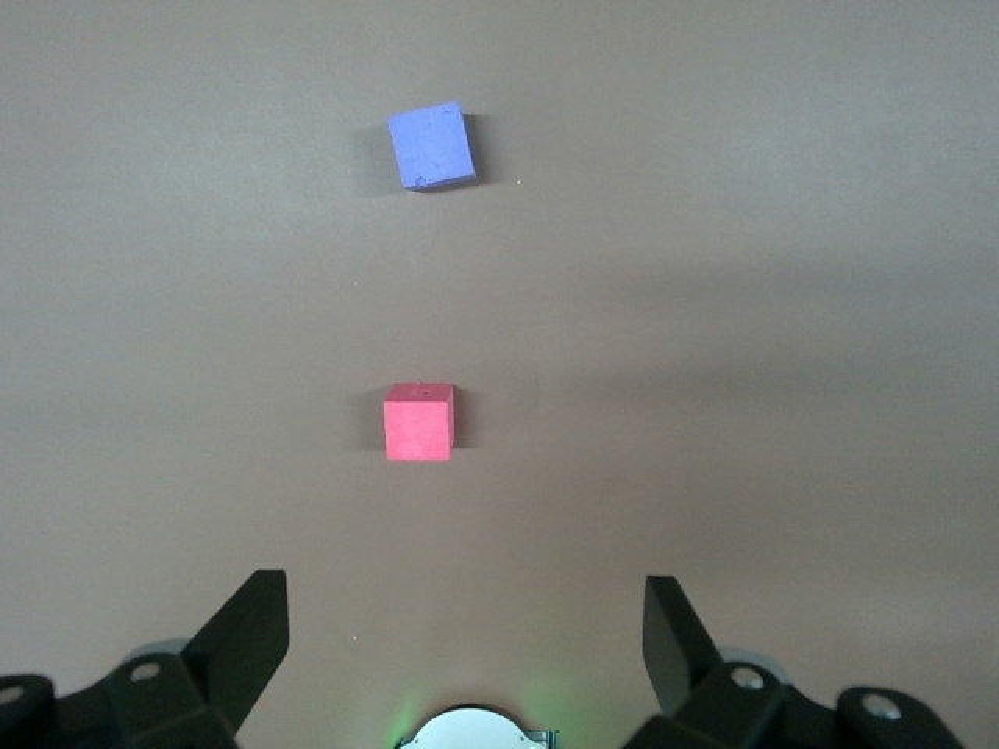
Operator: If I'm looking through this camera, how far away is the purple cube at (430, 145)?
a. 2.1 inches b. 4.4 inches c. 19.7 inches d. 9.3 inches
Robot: c. 19.7 inches
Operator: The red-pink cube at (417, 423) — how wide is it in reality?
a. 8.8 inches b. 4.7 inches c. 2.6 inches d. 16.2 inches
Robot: c. 2.6 inches
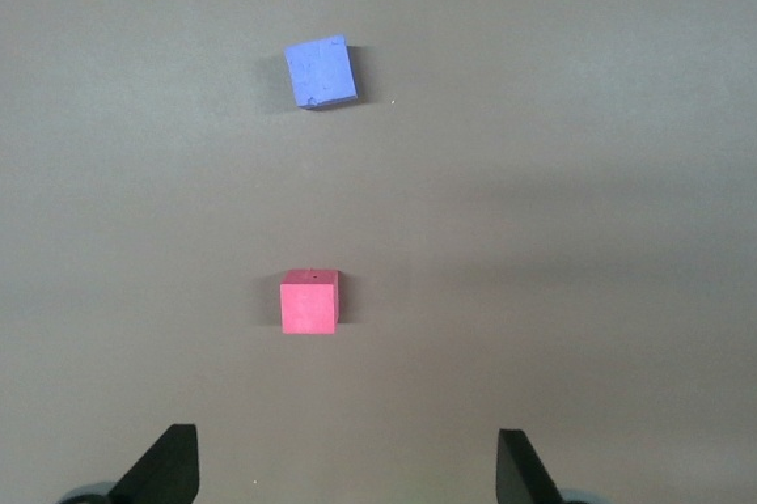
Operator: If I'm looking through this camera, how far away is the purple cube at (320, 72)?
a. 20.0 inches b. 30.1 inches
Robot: a. 20.0 inches
